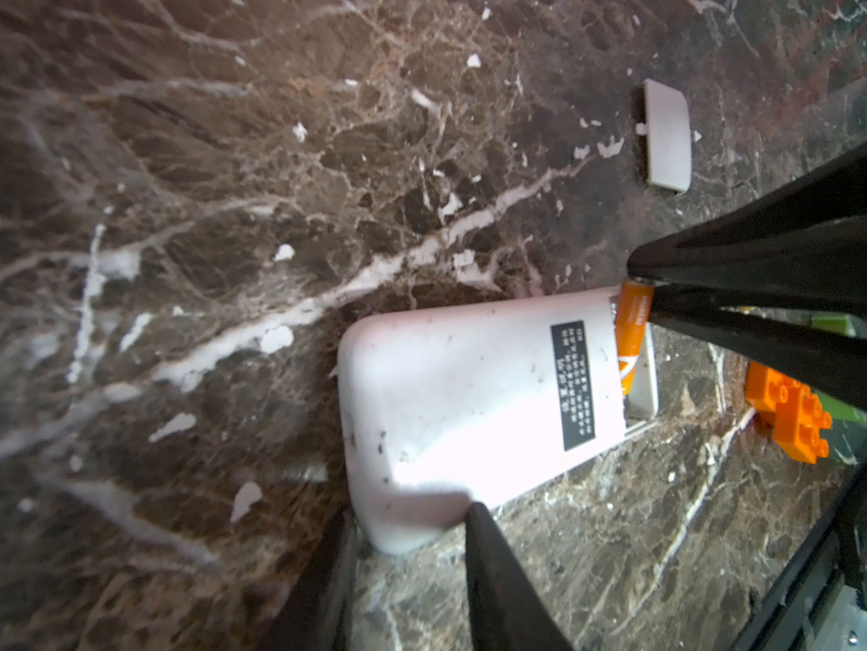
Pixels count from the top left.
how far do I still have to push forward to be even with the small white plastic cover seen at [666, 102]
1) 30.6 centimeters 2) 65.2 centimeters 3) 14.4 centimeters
3
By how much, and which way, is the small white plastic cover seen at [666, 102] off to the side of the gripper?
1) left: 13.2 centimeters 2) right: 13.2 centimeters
2
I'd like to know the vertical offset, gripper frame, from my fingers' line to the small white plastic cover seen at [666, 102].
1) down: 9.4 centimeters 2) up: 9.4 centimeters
2
